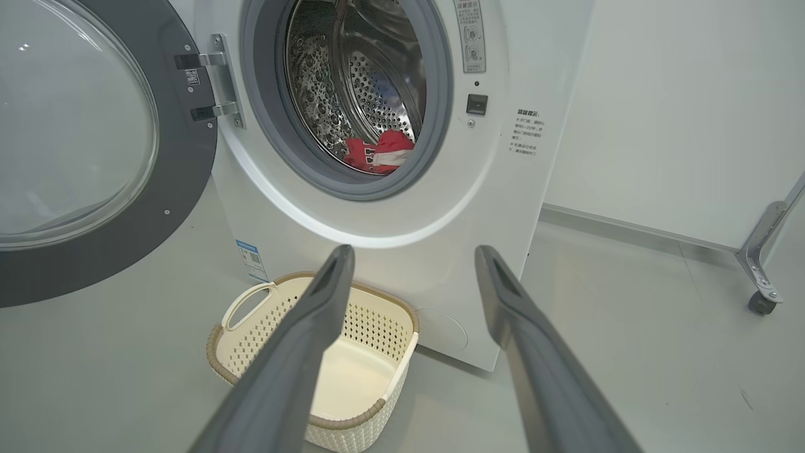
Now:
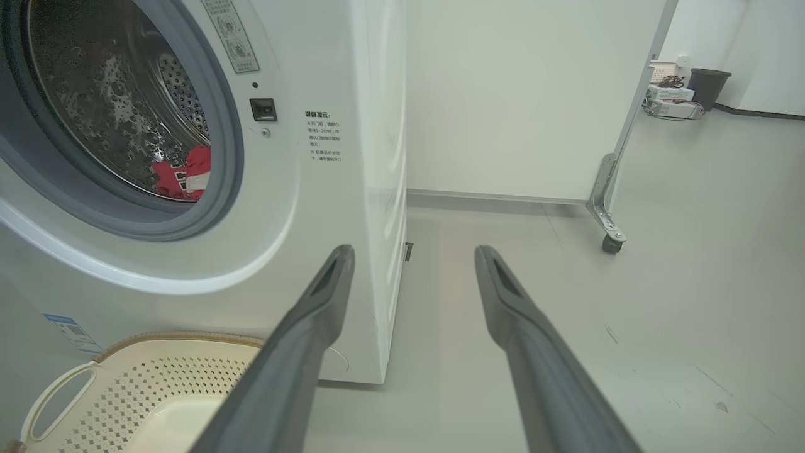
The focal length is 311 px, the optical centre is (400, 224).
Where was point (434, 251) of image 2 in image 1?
[550, 266]
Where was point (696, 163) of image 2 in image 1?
out of view
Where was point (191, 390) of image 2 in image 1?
hidden
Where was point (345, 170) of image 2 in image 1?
[535, 164]
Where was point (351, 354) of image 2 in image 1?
[475, 334]
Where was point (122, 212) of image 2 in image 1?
[324, 171]
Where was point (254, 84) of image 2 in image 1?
[476, 83]
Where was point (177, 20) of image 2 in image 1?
[432, 26]
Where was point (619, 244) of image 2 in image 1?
[771, 305]
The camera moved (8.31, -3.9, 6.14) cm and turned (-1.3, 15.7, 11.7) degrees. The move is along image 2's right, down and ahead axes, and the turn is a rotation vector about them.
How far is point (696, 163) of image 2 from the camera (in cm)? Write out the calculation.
Same point in image 1: out of view, so can't triangulate
Estimated depth ≈ 134.0 cm
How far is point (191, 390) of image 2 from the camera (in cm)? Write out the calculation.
Same point in image 1: hidden, so can't triangulate
Estimated depth ≈ 47.9 cm
